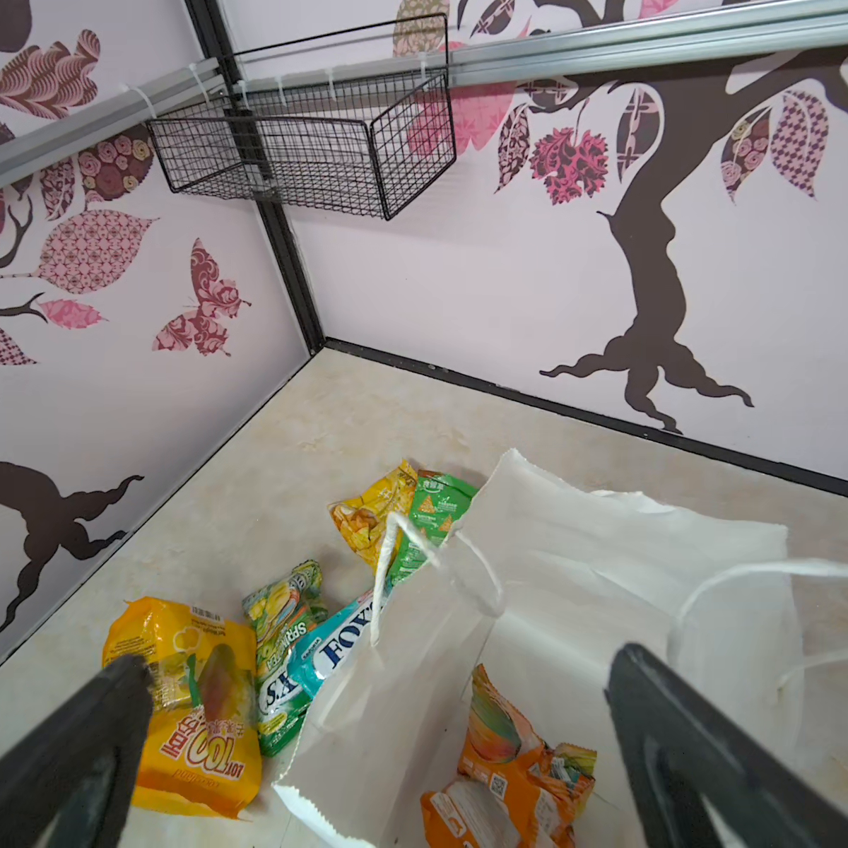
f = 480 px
How far forward, along the gripper's axis, is the orange snack packet located at column 541, row 781 from the tips of the jaws (m)? -> 0.134
Per the end effector's camera, does it need to go up or down to point at the orange snack packet located at column 541, row 781? -> down
Which direction and how far sideways to align the fingertips with the orange snack packet located at column 541, row 781 (m)? -> right 0.124
